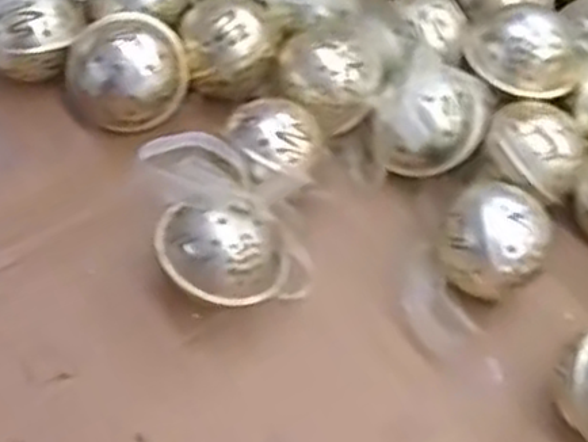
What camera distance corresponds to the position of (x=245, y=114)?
46.1 centimetres

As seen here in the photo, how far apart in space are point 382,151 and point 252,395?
0.481 feet

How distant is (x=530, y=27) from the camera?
50.0cm

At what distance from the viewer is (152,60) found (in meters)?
0.474

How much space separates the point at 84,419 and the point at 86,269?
0.265 ft

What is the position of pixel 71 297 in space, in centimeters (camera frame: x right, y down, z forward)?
(-10.7, 3.7, 44.3)

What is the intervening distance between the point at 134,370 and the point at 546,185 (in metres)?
0.229

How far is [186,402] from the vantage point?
0.422 m

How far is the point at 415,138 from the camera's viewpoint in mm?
486

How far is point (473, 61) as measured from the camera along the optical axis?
20.40 inches

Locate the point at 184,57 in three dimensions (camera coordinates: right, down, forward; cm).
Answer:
(-5.8, -8.7, 49.2)

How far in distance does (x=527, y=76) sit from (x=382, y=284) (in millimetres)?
135

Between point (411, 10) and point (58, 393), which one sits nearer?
point (58, 393)

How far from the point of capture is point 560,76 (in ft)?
1.671

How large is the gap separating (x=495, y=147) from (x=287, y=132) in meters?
0.116

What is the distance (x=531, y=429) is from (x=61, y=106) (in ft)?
0.938

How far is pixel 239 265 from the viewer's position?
41.2 centimetres

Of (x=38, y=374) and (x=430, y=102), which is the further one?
(x=430, y=102)

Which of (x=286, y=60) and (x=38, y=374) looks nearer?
(x=38, y=374)

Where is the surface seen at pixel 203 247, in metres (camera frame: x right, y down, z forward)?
(-0.040, 0.012, 0.412)

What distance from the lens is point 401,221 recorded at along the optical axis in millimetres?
499
